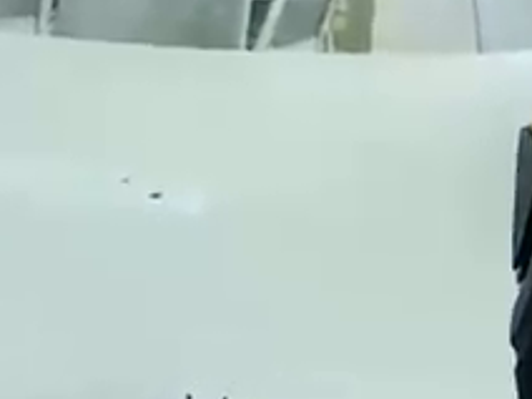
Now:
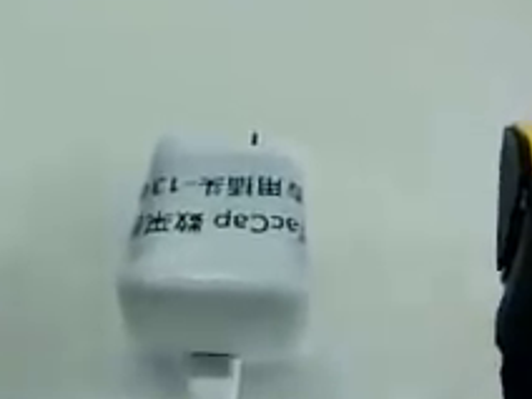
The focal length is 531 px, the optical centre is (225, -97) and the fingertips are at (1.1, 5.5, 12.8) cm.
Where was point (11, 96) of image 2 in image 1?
[8, 330]
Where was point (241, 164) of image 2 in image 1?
out of view
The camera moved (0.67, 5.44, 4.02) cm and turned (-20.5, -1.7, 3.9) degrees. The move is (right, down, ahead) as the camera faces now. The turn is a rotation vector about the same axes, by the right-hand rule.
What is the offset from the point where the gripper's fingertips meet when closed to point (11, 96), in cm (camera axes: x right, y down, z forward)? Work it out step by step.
In image 1: (8, 330)
Lens distortion: too large to triangulate
Depth by eye ≈ 20.3 cm
Right of the camera ≈ -9.1 cm
Down from the camera ≈ 8.3 cm
Offset = (right, down, depth) − fingertips = (-9.1, 8.3, 20.3) − (1.1, 5.5, 12.8) = (-10.2, 2.8, 7.5) cm
Is that point where the fingertips would close? no
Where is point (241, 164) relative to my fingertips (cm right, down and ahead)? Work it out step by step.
In image 1: out of view, so can't triangulate
Depth by eye ≈ 10.7 cm
Right of the camera ≈ 0.3 cm
Down from the camera ≈ 5.8 cm
Offset = (right, down, depth) − fingertips = (0.3, 5.8, 10.7) − (1.1, 5.5, 12.8) = (-0.8, 0.3, -2.1) cm
Is that point where the fingertips would close? yes
